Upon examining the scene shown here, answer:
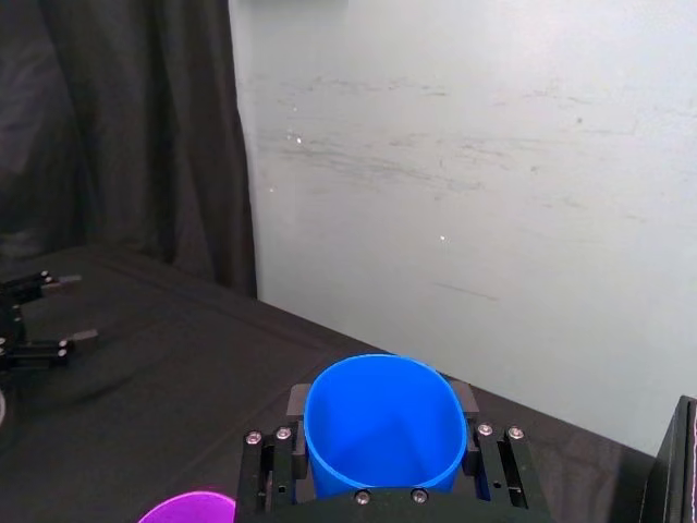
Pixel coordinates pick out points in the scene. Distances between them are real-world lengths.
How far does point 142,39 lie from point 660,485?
0.924m

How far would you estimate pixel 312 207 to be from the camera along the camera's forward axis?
88.4 centimetres

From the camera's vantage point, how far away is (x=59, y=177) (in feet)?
2.442

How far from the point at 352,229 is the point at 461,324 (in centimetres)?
27.4

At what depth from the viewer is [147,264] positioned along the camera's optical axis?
0.733m

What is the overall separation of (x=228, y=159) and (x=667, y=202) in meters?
0.756

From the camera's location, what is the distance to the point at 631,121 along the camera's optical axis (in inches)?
21.17

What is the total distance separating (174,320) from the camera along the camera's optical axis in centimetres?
56.7

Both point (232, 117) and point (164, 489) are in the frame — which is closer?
point (164, 489)

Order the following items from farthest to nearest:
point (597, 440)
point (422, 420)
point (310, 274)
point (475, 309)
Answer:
point (310, 274), point (475, 309), point (597, 440), point (422, 420)

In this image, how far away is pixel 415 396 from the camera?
0.584 feet

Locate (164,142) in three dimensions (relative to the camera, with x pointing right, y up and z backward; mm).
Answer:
(-369, 248, -837)

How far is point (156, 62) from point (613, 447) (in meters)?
0.896

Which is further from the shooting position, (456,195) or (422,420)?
(456,195)

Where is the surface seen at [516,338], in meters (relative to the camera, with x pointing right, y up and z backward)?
(0.277, -0.118, -0.723)

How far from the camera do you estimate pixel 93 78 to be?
28.78 inches

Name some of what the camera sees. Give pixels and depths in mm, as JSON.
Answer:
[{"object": "blue cup", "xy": [384, 436], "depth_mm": 186}]

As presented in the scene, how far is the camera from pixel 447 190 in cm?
70.6
